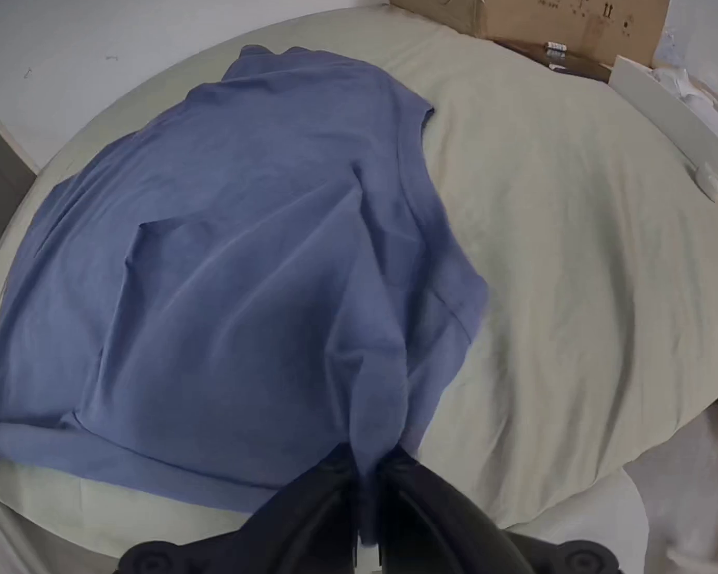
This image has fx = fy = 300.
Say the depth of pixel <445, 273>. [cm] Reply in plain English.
Relative to the camera, pixel <445, 273> sits at a depth of 13.9 centimeters.

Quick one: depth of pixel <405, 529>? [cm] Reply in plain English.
From where the picture was taken, pixel <405, 529> is about 6.2 centimeters away.

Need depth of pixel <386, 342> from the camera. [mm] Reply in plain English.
Pixel <386, 342> is at a depth of 120 millimeters.

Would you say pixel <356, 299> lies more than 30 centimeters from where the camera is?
no

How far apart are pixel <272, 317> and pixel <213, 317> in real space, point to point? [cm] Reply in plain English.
Taking depth into account, pixel <272, 317> and pixel <213, 317> are 3.4 centimeters apart.

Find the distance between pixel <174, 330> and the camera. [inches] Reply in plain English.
Relative to the camera, pixel <174, 330> sits at a depth of 5.5 inches.

